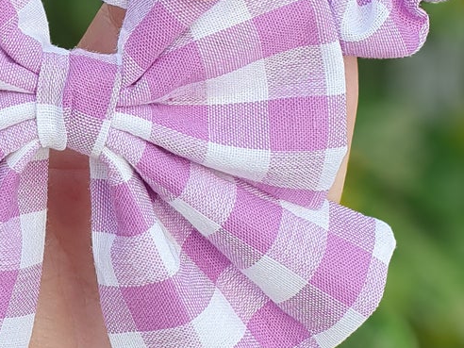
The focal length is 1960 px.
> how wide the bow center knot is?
0.015 meters.
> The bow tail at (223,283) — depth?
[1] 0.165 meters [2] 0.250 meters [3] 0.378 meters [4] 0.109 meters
[3]
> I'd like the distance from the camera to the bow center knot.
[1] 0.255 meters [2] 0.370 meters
[2]
